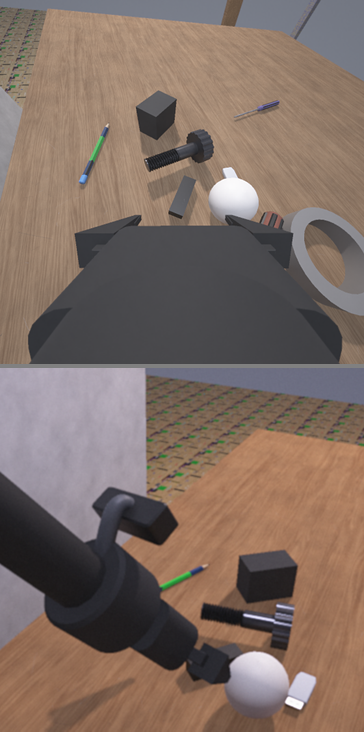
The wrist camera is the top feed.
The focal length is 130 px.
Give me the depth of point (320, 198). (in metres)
The depth is 0.221 metres.
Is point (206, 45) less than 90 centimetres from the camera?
Yes
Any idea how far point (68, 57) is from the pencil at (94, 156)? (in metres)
They're about 0.322 metres apart.
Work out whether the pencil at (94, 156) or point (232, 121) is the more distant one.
Point (232, 121), it's more distant.
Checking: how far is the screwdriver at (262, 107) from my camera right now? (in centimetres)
Depth: 31.3 centimetres.
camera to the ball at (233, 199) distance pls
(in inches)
Looks like 5.4 inches.
